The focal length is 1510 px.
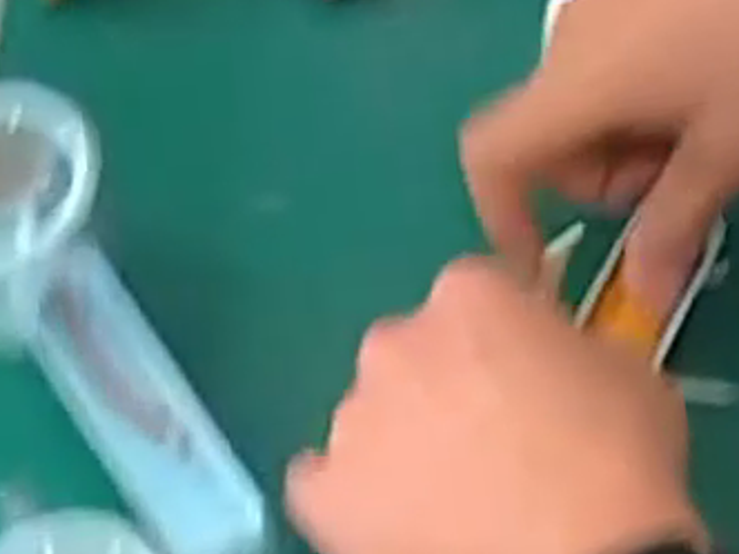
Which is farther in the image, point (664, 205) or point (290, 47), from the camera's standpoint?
point (290, 47)

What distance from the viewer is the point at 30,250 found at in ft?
1.331

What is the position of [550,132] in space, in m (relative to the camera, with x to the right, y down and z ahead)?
(0.049, -0.039, 0.407)

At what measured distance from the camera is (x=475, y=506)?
0.297m

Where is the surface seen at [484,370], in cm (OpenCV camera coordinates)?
(2.5, 2.0, 32.5)

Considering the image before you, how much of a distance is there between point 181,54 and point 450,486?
25.3cm

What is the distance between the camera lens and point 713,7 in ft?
1.297

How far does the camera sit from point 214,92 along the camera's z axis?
51.8 cm

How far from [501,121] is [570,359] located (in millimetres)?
103

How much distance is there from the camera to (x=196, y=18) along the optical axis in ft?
1.690

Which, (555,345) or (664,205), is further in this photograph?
(664,205)

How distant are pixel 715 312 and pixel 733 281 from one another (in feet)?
0.040

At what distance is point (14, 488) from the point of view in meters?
0.434

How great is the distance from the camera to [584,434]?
0.996ft

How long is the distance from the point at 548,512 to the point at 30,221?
18.5 cm

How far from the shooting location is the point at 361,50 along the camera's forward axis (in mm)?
528

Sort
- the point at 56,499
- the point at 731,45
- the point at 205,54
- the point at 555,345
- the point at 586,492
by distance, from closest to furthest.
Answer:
1. the point at 586,492
2. the point at 555,345
3. the point at 731,45
4. the point at 56,499
5. the point at 205,54

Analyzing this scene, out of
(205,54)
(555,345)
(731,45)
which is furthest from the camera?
(205,54)

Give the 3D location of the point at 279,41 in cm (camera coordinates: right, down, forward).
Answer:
(-3.1, -8.2, 52.2)

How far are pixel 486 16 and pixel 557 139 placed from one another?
0.139m

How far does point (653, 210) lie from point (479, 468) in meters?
0.130

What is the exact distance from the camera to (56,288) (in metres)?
0.417

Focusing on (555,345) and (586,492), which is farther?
(555,345)
